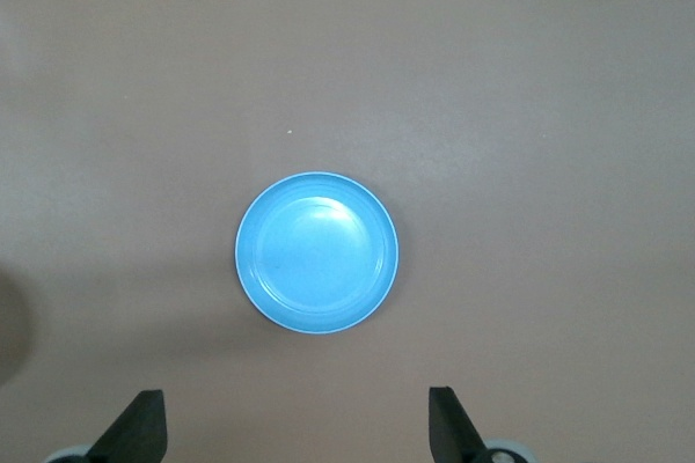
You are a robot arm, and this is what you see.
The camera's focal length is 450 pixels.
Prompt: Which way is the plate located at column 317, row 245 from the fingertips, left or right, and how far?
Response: Right by 0.3 cm.

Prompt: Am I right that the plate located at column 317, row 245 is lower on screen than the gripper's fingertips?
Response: No.

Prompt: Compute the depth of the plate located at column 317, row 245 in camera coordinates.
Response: 55.8 cm.

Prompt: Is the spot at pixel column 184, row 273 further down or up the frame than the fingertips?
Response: Up.

